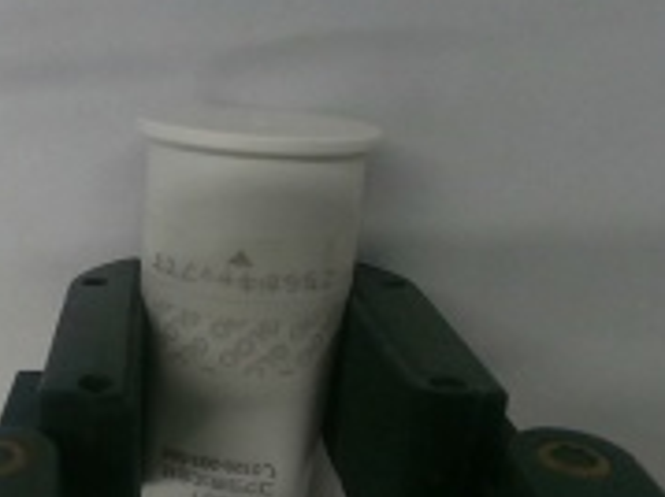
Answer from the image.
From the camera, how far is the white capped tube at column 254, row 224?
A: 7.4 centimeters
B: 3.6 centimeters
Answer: A
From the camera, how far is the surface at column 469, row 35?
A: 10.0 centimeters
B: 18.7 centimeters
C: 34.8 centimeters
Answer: A
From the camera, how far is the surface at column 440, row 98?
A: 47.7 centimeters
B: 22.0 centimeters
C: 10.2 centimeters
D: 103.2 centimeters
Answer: C
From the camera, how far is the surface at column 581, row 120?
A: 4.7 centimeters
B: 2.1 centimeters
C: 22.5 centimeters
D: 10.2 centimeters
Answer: D
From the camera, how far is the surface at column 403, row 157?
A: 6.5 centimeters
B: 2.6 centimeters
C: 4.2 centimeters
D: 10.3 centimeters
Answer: D
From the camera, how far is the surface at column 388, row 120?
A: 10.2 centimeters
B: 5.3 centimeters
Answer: A
